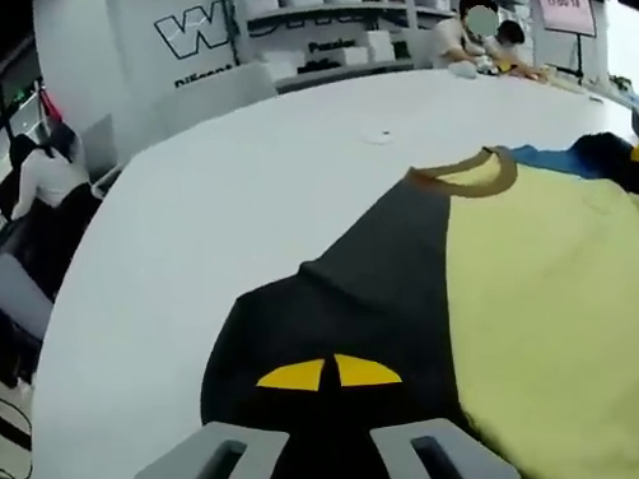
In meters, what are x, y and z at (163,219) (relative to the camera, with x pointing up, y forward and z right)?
(0.023, 0.277, -0.182)

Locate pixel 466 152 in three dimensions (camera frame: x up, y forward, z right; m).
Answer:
(0.102, 0.271, 0.172)

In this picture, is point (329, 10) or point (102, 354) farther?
point (329, 10)

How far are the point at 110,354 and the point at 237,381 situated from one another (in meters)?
0.121

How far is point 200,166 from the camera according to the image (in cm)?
39.0

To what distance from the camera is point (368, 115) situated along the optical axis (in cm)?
42.8

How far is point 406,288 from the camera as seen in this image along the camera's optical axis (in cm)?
14.7

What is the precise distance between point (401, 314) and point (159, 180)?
1.423 feet

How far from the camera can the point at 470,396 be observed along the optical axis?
9.0 cm

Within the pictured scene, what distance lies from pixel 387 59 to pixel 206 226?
240.0 cm

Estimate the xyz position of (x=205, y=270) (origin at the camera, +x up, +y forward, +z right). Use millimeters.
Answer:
(-24, 196, -88)

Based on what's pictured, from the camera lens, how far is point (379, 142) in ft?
1.063

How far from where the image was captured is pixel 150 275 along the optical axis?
20.4 cm

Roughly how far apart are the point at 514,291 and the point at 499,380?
5.8 cm

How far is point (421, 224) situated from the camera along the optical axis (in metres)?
0.186

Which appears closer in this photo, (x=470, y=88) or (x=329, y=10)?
(x=470, y=88)

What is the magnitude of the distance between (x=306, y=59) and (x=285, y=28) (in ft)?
1.255

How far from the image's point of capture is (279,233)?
0.214 m

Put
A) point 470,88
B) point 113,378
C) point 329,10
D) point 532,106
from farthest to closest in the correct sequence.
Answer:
point 329,10 → point 470,88 → point 532,106 → point 113,378

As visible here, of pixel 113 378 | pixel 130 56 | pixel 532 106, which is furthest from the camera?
pixel 130 56

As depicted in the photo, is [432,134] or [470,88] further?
[470,88]

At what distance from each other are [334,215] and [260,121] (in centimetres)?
41.7

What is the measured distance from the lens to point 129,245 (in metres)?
0.254
